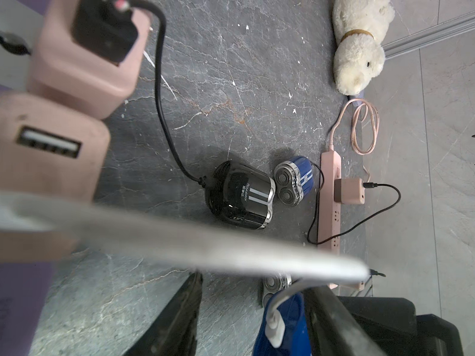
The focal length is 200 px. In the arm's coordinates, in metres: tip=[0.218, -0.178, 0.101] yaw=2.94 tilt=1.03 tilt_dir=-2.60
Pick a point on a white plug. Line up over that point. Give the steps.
White plug: pixel (274, 330)
Spot straight below the gripper: (161, 256)
Offset right in the picture ≈ 0.010 m
Offset up in the picture ≈ -0.020 m
Picture right, in the arm's axes = (cos(yaw), sin(yaw)) = (cos(2.94), sin(2.94)) = (-0.980, 0.200)
Picture up, in the arm's axes = (-sin(yaw), cos(yaw)) = (-0.200, -0.980)
Move = offset right * picture right + offset up * picture up = 0.010 * (-0.980, 0.200) + (-0.020) * (-0.200, -0.980) = (-0.006, 0.022) m
Goal = tip + move = (0.218, -0.178) + (-0.006, 0.022) = (0.212, -0.156) m
Distance to move = sqrt((-0.006)^2 + 0.022^2) = 0.023 m
Lined up already (within 0.02 m)? 0.023 >= 0.02, so no
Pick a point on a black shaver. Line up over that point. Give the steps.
Black shaver: pixel (240, 195)
Spot straight below the gripper: (161, 256)
Offset right in the picture ≈ 0.051 m
Offset up in the picture ≈ 0.043 m
Picture right, in the arm's axes = (cos(yaw), sin(yaw)) = (cos(2.94), sin(2.94)) = (-0.980, 0.200)
Picture up, in the arm's axes = (-sin(yaw), cos(yaw)) = (-0.200, -0.980)
Move = offset right * picture right + offset up * picture up = 0.051 * (-0.980, 0.200) + 0.043 * (-0.200, -0.980) = (-0.059, -0.032) m
Goal = tip + move = (0.218, -0.178) + (-0.059, -0.032) = (0.159, -0.210) m
Distance to move = sqrt((-0.059)^2 + (-0.032)^2) = 0.067 m
Lined up already (within 0.02 m)? 0.067 >= 0.02, so no
